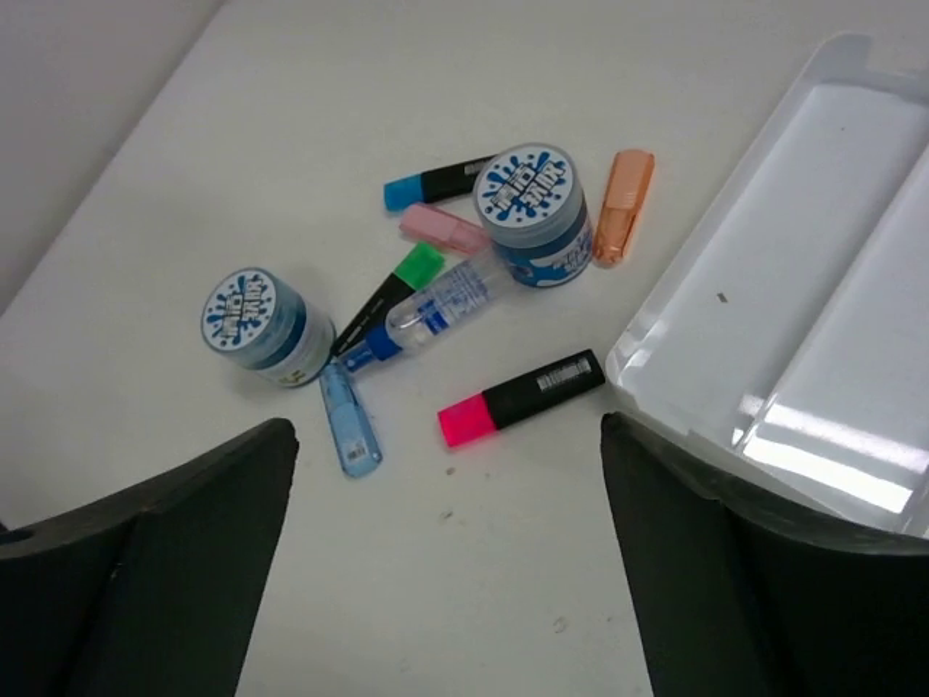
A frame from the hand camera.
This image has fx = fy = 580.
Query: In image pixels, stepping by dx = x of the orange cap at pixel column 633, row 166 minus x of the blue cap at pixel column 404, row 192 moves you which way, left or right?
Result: right
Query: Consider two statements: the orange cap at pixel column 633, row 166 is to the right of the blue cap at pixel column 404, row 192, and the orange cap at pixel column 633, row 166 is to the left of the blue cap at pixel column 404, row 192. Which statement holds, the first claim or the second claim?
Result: the first claim
